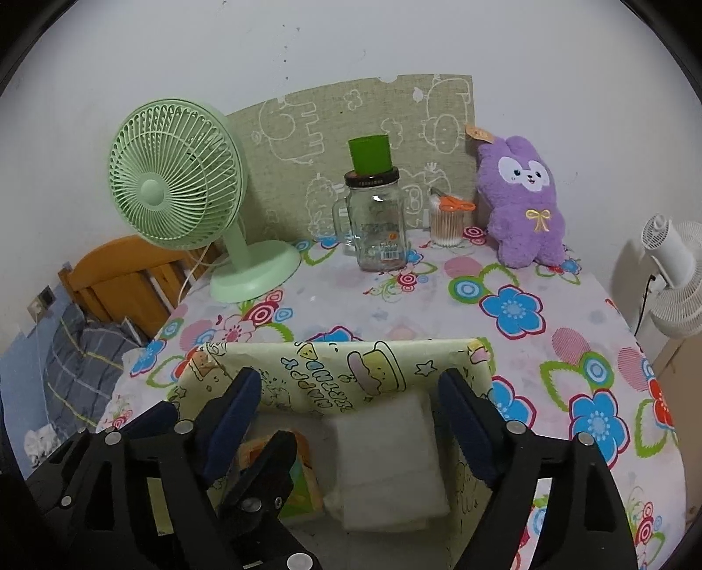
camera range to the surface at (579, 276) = 29.1 cm
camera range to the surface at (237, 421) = 8.3 cm
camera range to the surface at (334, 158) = 41.7 cm
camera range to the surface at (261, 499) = 7.3 cm
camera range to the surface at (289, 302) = 36.9 cm
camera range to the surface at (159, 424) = 11.9 cm
